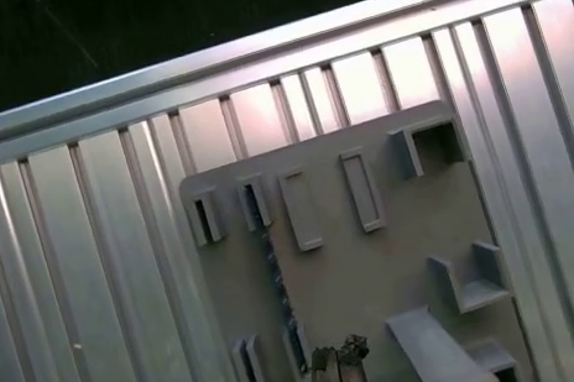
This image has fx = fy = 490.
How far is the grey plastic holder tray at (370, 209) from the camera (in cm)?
34.1
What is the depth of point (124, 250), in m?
0.362
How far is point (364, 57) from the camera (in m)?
0.367
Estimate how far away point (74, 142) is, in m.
0.369
